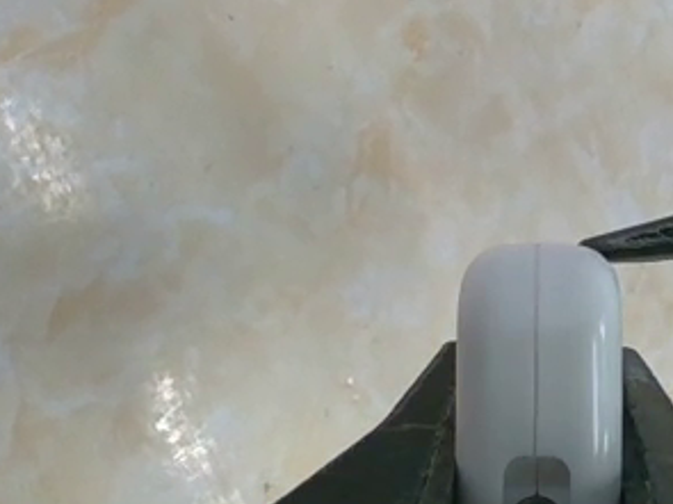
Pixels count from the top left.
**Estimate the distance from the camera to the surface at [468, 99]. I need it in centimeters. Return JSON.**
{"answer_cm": 37.9}

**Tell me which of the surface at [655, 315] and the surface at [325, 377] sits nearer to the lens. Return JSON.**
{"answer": "surface at [325, 377]"}

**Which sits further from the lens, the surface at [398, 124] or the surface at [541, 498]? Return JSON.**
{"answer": "surface at [398, 124]"}

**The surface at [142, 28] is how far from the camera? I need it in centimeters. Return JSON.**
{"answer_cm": 30.0}

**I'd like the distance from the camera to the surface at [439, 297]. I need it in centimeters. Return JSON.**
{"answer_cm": 36.6}

